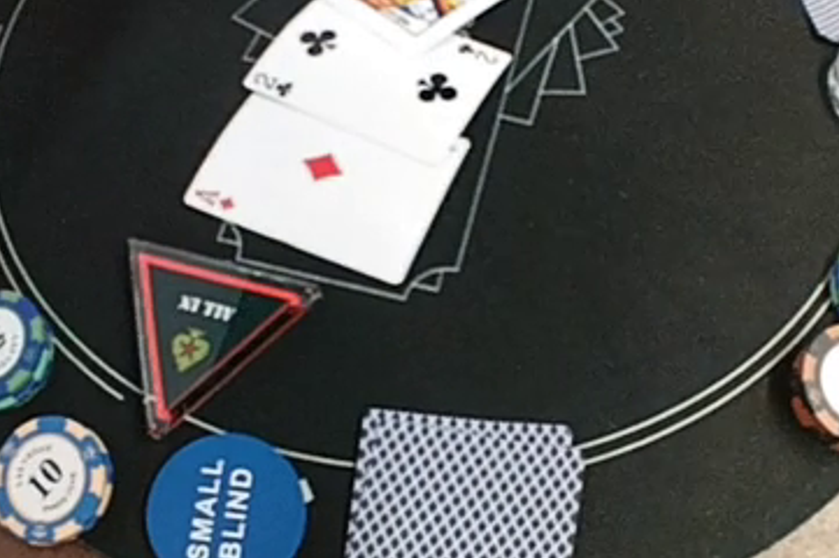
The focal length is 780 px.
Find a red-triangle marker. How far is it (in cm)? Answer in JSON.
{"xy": [210, 315], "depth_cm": 24.4}
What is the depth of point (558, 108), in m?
0.280
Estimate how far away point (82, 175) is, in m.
0.274
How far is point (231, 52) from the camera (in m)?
0.297
